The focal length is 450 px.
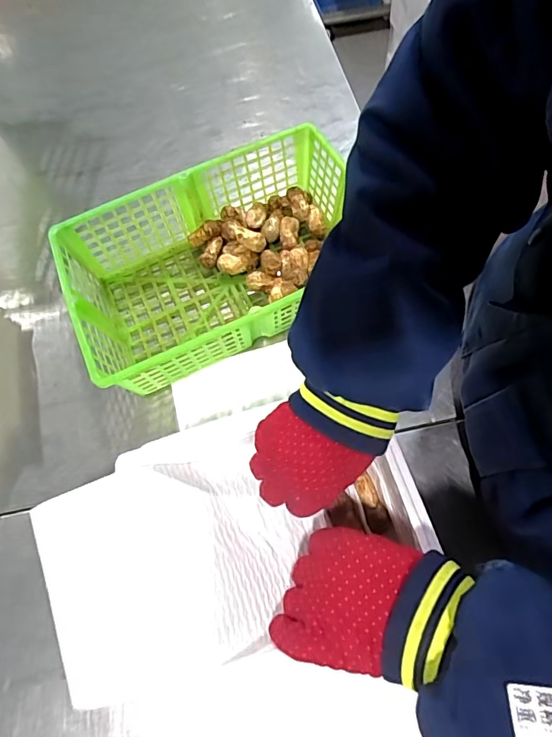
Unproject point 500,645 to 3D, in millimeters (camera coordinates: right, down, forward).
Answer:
(109, 132, 236)

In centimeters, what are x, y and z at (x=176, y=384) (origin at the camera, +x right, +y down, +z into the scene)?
(-11.7, 1.7, 53.5)

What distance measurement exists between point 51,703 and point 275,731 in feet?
0.670

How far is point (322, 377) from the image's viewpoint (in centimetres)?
29.7

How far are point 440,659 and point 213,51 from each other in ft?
2.888

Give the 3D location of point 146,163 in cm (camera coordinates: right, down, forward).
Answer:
(-19.6, -31.2, 65.5)

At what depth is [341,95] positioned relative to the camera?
27.32 inches

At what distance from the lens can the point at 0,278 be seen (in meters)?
0.598

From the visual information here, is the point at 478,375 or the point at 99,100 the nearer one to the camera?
the point at 478,375

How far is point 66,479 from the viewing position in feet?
1.662

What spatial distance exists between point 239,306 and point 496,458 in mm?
324

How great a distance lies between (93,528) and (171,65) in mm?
739

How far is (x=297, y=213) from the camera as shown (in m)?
0.570

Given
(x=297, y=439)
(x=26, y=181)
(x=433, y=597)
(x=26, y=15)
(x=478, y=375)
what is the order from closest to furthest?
(x=433, y=597) < (x=297, y=439) < (x=478, y=375) < (x=26, y=181) < (x=26, y=15)

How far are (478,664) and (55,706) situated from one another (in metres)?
0.396

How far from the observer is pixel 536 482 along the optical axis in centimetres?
34.3

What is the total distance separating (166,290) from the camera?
57.5 centimetres

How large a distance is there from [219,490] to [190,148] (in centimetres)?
52.0

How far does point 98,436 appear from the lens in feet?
1.709

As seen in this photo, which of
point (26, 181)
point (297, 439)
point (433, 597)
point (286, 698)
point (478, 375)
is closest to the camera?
point (433, 597)

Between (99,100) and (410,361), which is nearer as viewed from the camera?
(410,361)

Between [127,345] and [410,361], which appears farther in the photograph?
[127,345]

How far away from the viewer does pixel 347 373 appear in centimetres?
28.9
